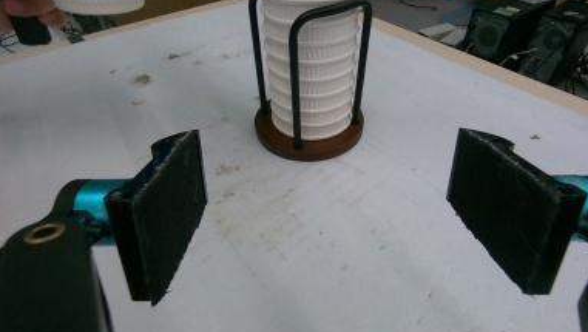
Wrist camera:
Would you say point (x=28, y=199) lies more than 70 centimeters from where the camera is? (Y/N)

N

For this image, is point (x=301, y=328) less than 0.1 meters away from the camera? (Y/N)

N

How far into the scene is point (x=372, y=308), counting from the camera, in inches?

Its depth is about 8.0 inches.

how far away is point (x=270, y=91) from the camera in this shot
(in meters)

That's 0.301 meters.

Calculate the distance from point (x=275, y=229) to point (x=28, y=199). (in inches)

It's about 8.3 inches.

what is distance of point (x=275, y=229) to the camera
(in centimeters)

Close to 24.9 centimeters.

